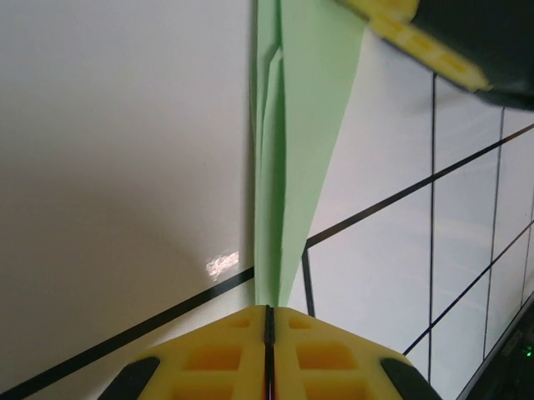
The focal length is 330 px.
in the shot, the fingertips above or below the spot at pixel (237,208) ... Below.
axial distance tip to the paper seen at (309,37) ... 5.3 centimeters.
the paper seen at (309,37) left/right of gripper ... Right.
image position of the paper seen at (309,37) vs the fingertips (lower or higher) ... Higher.
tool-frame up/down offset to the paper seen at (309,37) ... Up by 7.3 centimeters.
